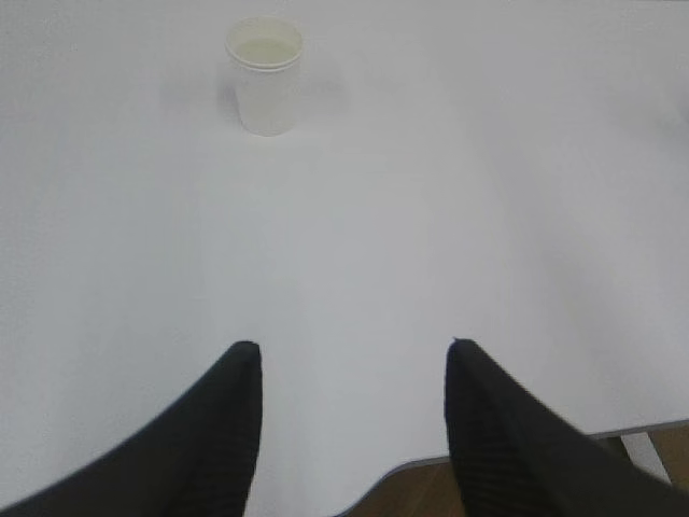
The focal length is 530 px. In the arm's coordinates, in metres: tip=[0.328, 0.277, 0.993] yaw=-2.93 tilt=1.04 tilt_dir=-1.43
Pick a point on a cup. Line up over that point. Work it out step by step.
Cup: pixel (264, 45)
Going straight down, the gripper lands: below the image
Gap right in the image ≈ -0.060 m
Gap up in the image ≈ 0.393 m
Image right, in the arm's axes = (cos(yaw), sin(yaw)) = (cos(-2.93), sin(-2.93)) = (-0.978, -0.210)
Image up, in the arm's axes = (-sin(yaw), cos(yaw)) = (0.210, -0.978)
Move = gap right × image right + gap up × image up = -0.060 × (-0.978, -0.210) + 0.393 × (0.210, -0.978) = (0.141, -0.372) m
Goal = tip + move = (0.328, 0.277) + (0.141, -0.372) = (0.469, -0.095) m
Length of the move = √(0.141² + (-0.372)²) = 0.398 m
Lined up before moving (within 0.02 m)? 0.398 ≥ 0.02, so no
